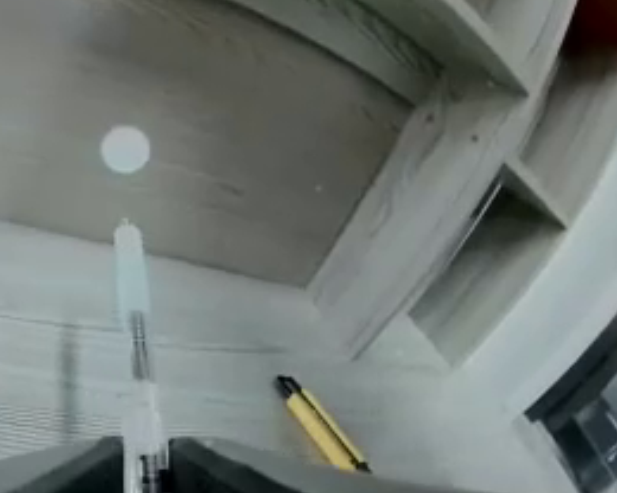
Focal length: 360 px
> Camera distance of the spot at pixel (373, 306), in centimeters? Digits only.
44.0
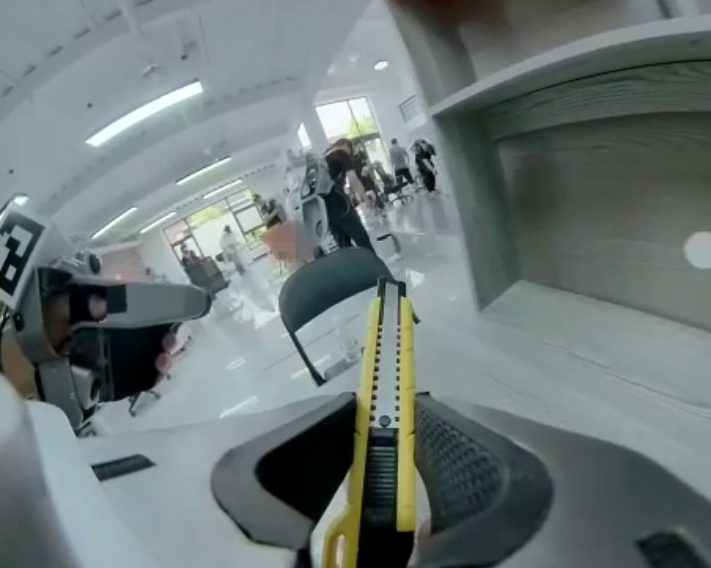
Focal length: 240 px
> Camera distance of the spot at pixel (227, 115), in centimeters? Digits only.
274.6
